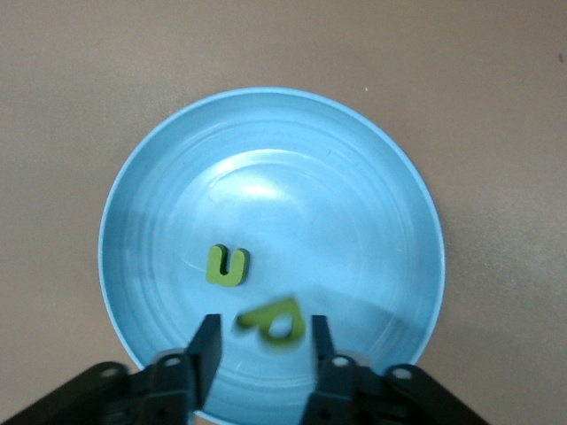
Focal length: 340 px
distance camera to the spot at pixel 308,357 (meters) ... 0.217
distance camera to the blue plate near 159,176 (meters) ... 0.210
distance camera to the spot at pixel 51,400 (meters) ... 0.095
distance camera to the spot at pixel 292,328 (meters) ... 0.216
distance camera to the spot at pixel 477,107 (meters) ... 0.199
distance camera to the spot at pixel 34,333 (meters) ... 0.248
